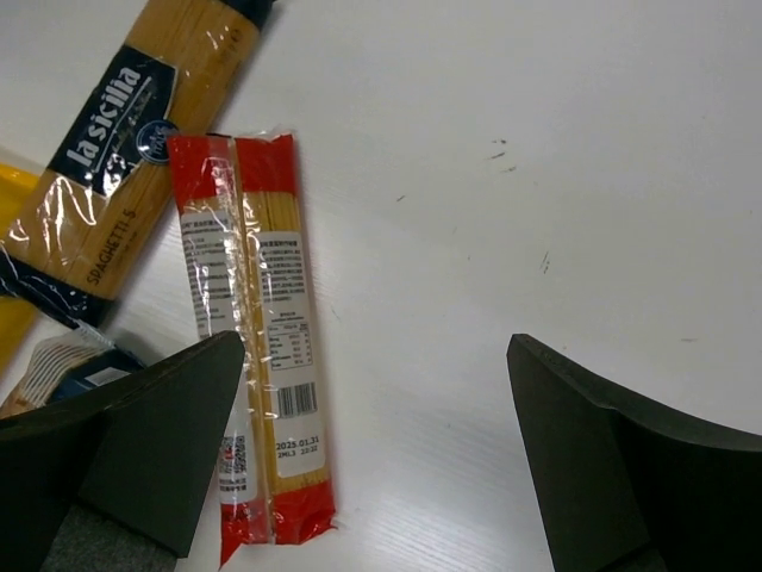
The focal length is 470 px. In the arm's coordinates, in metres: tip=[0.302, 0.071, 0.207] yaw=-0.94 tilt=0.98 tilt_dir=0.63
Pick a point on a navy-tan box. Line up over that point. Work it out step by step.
Navy-tan box: pixel (113, 155)
Going straight down, the gripper lands at: (383, 338)
Gap right in the image ≈ -0.187 m
Gap up in the image ≈ 0.124 m
Image right, in the arm's axes = (cos(yaw), sin(yaw)) = (cos(-0.94), sin(-0.94)) = (0.590, -0.808)
Image up, in the arm's axes = (-sin(yaw), cos(yaw)) = (0.808, 0.590)
Move = gap right × image right + gap up × image up = -0.187 × (0.590, -0.808) + 0.124 × (0.808, 0.590) = (-0.010, 0.224) m
Goal = tip + move = (0.302, 0.071) + (-0.010, 0.224) = (0.292, 0.295) m
Distance to move = √((-0.010)² + 0.224²) = 0.224 m
Lined up before the move (within 0.02 m)? 0.224 ≥ 0.02, so no
